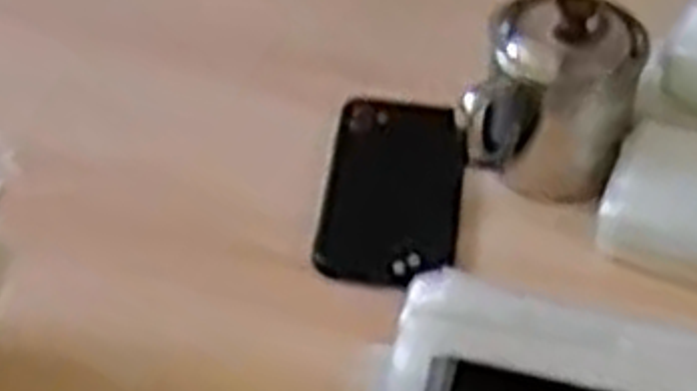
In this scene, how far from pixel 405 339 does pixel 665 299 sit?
142 mm

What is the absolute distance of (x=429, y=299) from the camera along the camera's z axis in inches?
29.78

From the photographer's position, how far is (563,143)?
83.4 cm

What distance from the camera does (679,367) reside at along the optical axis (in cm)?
73.8

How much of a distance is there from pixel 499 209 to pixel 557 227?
0.111ft

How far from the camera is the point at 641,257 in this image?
79.7cm

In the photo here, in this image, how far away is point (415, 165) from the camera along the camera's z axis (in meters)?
0.843

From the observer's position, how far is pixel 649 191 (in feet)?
2.658

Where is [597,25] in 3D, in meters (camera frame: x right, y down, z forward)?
(0.139, -0.095, 0.821)

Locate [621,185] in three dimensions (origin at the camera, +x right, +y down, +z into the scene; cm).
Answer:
(15.1, -0.5, 81.6)

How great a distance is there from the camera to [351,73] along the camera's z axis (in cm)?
92.8

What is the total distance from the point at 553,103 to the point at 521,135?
29mm

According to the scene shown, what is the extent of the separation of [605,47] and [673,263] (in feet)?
0.415

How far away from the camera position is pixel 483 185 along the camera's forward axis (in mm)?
844

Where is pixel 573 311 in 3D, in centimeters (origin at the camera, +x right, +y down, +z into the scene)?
(11.5, 6.0, 76.1)

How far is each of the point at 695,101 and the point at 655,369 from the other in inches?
6.76

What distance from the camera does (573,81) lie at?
82.6 centimetres
